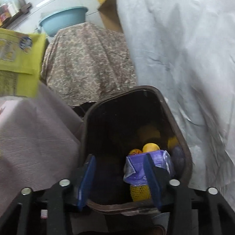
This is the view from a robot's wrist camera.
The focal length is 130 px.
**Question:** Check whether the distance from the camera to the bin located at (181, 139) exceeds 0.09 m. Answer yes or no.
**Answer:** Yes

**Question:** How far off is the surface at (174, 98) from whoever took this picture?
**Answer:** 38.3 cm

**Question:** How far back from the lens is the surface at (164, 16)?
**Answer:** 21.7 cm

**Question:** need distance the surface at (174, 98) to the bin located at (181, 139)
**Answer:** 20.6 cm

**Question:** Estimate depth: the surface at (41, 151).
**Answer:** 20.2 cm

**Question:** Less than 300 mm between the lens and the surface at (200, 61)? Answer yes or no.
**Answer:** Yes

